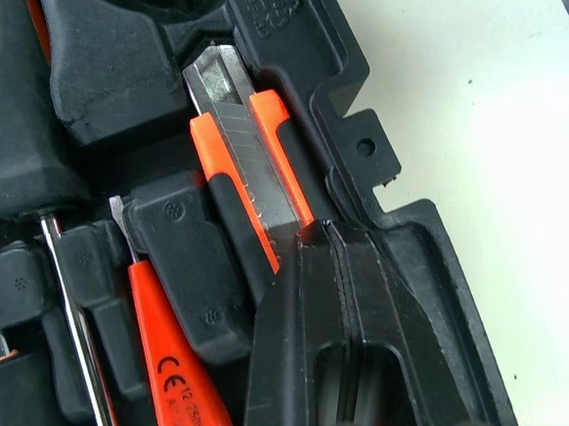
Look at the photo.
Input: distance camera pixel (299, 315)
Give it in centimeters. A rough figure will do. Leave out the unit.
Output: 6
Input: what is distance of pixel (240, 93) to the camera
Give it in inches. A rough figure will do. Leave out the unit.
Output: 4
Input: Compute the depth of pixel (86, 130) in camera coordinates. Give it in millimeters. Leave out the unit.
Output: 111
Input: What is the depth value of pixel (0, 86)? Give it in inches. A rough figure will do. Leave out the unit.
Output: 4
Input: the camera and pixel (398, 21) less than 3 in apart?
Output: No.
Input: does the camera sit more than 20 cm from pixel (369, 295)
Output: No.
